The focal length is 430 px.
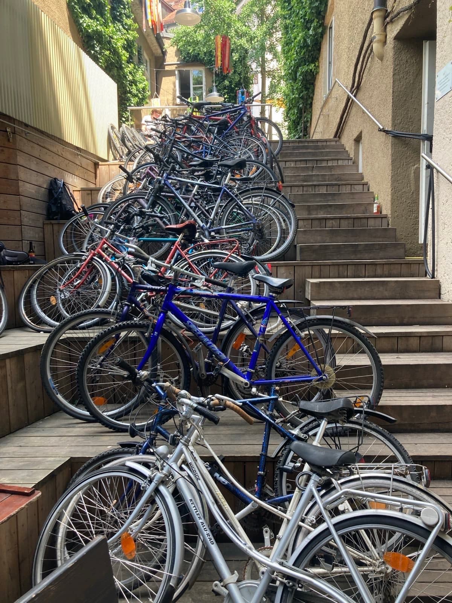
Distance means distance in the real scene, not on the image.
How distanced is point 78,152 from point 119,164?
830 millimetres

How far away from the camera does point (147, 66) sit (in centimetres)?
1789

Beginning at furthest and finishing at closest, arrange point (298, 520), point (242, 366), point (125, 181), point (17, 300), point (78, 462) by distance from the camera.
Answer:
point (125, 181) → point (17, 300) → point (242, 366) → point (78, 462) → point (298, 520)

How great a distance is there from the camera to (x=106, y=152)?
8.45 meters

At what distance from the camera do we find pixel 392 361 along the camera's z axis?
329cm

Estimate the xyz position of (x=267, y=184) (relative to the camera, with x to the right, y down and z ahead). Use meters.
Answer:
(0.55, -1.53, 5.59)

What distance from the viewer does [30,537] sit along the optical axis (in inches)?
82.1

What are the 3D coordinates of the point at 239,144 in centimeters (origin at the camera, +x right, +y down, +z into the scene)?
(22, -253, 688)

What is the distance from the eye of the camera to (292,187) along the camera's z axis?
20.6ft

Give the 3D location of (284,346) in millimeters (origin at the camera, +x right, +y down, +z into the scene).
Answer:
(391, 301, 2844)

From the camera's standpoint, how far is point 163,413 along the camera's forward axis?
2027 millimetres

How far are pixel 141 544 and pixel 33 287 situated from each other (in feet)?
8.94

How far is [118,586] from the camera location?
77.6 inches

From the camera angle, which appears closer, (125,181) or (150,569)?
(150,569)

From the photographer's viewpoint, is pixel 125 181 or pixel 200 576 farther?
pixel 125 181

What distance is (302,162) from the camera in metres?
7.39

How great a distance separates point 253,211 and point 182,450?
3111 mm

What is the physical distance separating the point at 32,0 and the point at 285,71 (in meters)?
7.04

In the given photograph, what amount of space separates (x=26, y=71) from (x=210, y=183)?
310 centimetres

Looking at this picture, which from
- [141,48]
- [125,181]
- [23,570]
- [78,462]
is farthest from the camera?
[141,48]

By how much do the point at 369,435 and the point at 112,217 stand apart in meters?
3.68

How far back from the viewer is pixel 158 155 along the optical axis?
16.0 ft

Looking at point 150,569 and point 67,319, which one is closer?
point 150,569
